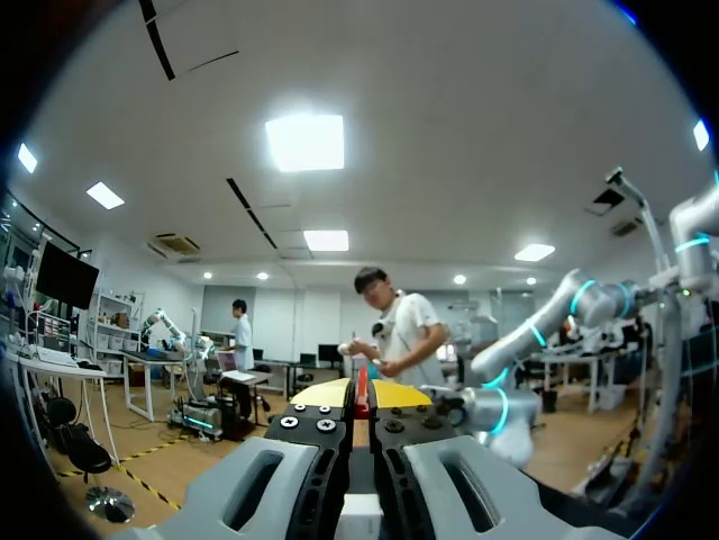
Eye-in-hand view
How much distance separates the camera from point 178,316?
=> Approximately 4.31 m
Given 3 m, is point 212,183 nearer the camera than that? True or false?
=> True
How far off is point 263,235 from whoever took this picture?
=> Approximately 3.17 m
Which one is more in the foreground, point 167,234 or point 191,194?
=> Point 191,194
From where this photo was taken, how far away is point 285,296?
=> Approximately 5.51 m
distance point 285,375 and point 191,194
=> Approximately 3.97 m
Are the camera and point 285,375 separated by more than 2 m? True or false?
=> True
